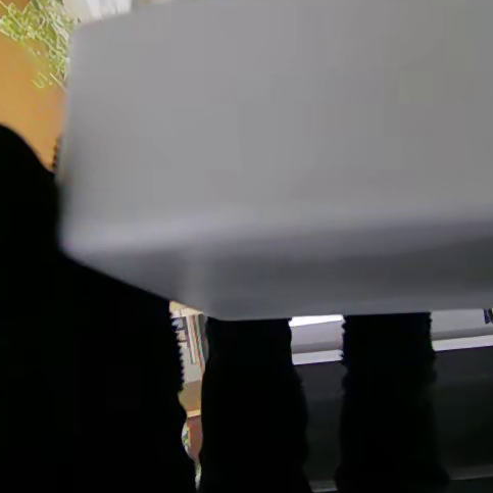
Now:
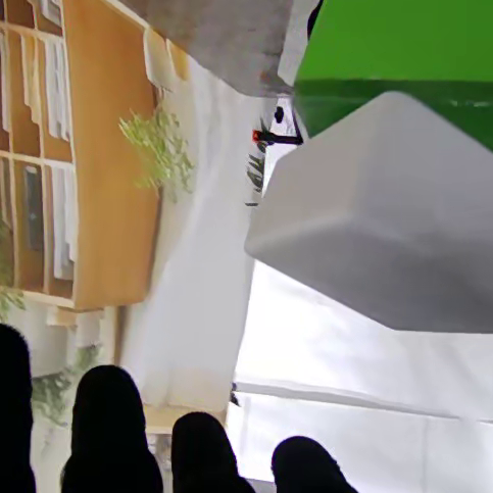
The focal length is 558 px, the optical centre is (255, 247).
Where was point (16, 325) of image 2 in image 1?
out of view
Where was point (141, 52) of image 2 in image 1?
out of view
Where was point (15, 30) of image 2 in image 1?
out of view
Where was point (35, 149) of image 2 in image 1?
out of view
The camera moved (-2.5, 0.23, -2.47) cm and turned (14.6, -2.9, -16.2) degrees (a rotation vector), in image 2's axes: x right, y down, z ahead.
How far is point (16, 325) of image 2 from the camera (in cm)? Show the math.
Match in image 1: out of view, so can't triangulate
Depth ≈ 46.5 cm
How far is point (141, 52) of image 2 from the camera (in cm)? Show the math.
Match in image 1: out of view, so can't triangulate
Depth ≈ 69.5 cm
